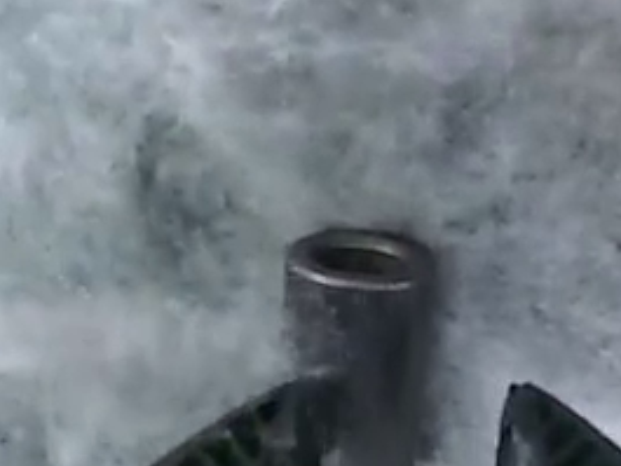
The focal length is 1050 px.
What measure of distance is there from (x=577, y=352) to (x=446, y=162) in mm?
31

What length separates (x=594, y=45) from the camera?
12.8cm

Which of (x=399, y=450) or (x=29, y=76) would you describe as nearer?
(x=399, y=450)

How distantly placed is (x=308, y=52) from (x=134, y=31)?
0.024m

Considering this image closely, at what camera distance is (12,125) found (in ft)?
0.500

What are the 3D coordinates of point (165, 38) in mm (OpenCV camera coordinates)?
(-19, -26, 143)

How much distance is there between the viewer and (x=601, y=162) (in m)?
0.131

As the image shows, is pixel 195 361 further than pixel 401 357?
Yes

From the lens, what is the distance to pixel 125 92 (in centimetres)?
14.7

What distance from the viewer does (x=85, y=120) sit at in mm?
149

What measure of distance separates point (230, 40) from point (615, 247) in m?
0.057

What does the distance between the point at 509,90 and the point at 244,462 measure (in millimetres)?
57

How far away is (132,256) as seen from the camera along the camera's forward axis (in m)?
0.152

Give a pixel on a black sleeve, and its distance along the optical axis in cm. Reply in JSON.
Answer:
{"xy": [357, 366], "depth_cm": 12.1}

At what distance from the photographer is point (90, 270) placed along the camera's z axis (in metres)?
0.154

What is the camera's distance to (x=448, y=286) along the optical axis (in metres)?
0.140

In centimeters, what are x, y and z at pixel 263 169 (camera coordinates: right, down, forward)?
(-0.6, -0.9, 14.4)
